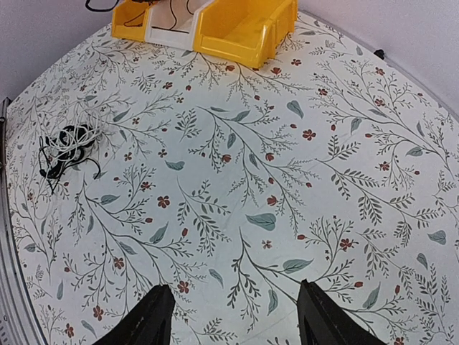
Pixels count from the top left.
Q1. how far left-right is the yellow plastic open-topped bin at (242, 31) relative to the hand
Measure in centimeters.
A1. Right by 2.3 centimeters

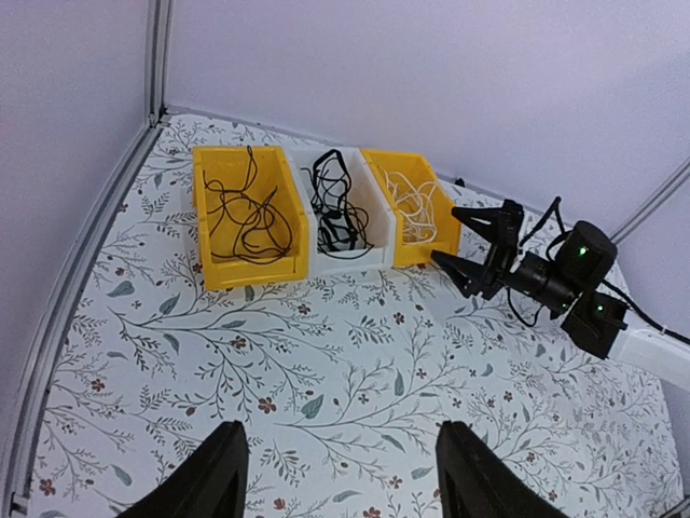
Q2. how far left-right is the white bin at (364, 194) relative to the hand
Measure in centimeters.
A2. Right by 3.1 centimeters

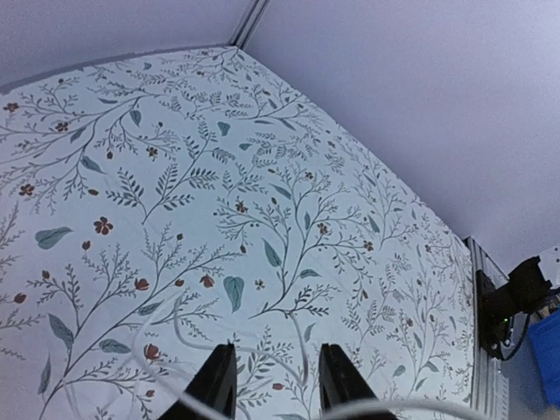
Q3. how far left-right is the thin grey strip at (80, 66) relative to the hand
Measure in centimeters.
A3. Left by 28.0 centimeters

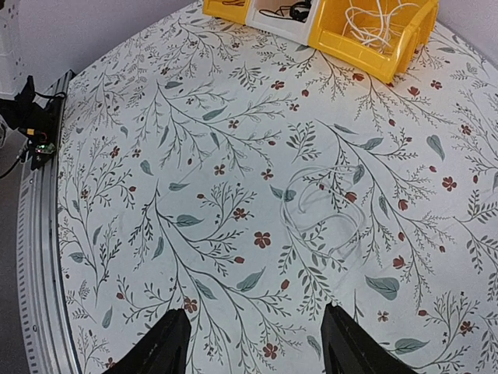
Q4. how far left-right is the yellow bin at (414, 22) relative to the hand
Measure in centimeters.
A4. Right by 18.4 centimeters

